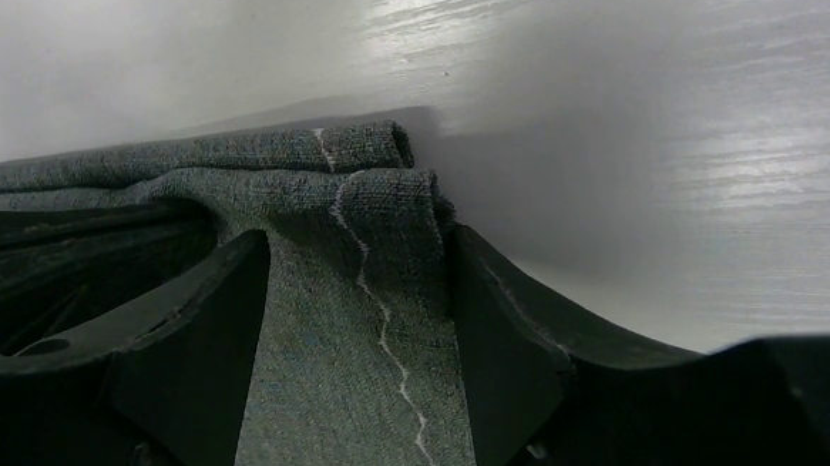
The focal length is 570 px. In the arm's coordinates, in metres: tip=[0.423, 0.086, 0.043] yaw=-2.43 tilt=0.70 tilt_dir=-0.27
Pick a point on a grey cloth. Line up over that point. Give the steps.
Grey cloth: at (356, 408)
Spot straight below the gripper: (357, 239)
Gap right in the picture ~ -0.005 m
Gap up in the picture ~ -0.061 m
Picture right, in the arm's axes = (cos(yaw), sin(yaw)) = (cos(-2.43), sin(-2.43)) = (-0.757, -0.653)
Picture up, in the arm's axes = (-sin(yaw), cos(yaw)) = (0.653, -0.757)
Move = gap right * picture right + gap up * picture up = -0.005 * (-0.757, -0.653) + (-0.061) * (0.653, -0.757) = (-0.036, 0.049) m
Target = tip + move = (0.423, 0.086) + (-0.036, 0.049) = (0.387, 0.135) m
Length of the move = sqrt((-0.036)**2 + 0.049**2) = 0.061 m
Lined up to begin with (within 0.02 m)? 0.061 >= 0.02, so no
